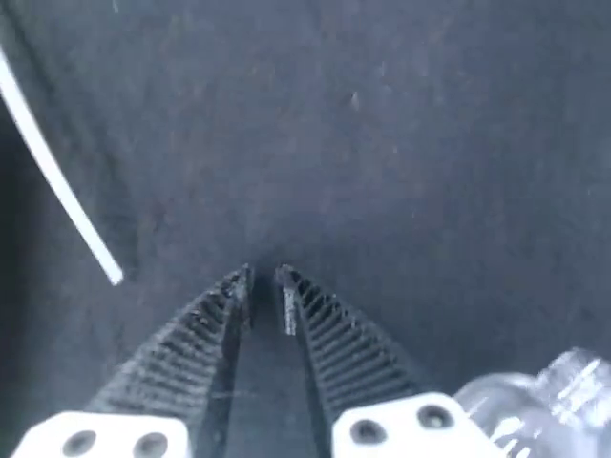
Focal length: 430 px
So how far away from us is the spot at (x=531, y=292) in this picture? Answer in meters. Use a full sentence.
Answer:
From where the picture was taken, the spot at (x=531, y=292) is about 0.147m away.
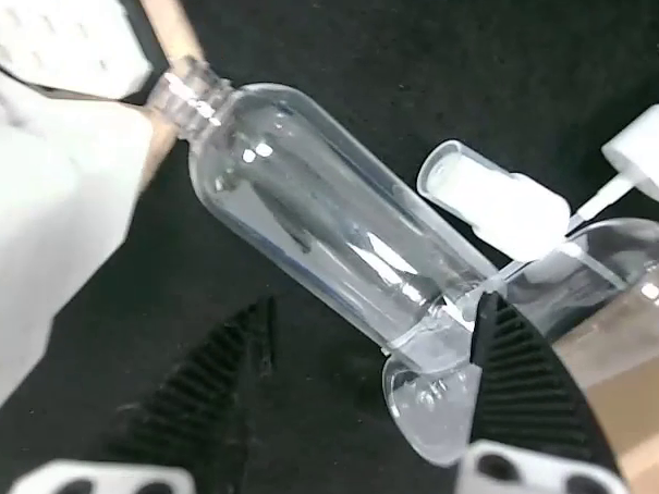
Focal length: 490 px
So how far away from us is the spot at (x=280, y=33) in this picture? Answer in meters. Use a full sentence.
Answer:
From where the picture was taken, the spot at (x=280, y=33) is about 0.152m away.
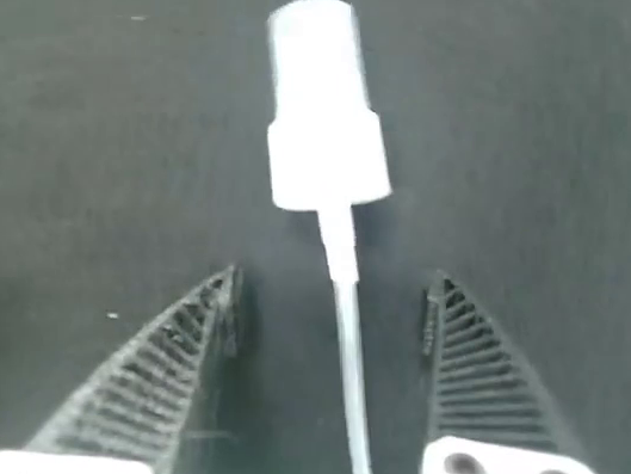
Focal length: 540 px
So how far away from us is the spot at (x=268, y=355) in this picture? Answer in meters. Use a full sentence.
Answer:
From where the picture was taken, the spot at (x=268, y=355) is about 0.138m away.
